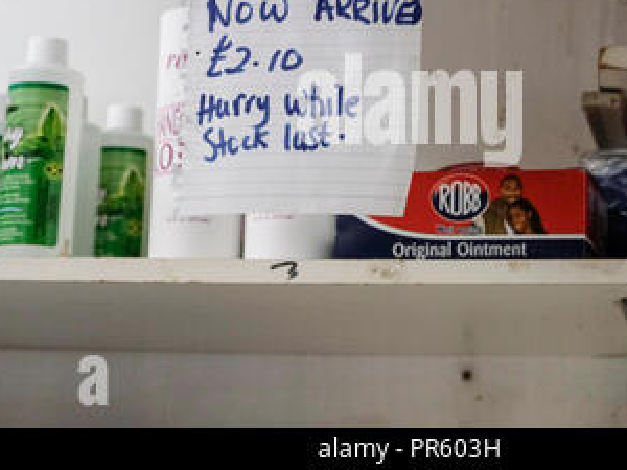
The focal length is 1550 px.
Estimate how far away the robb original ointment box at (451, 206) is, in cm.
164.8
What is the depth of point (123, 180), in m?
1.834
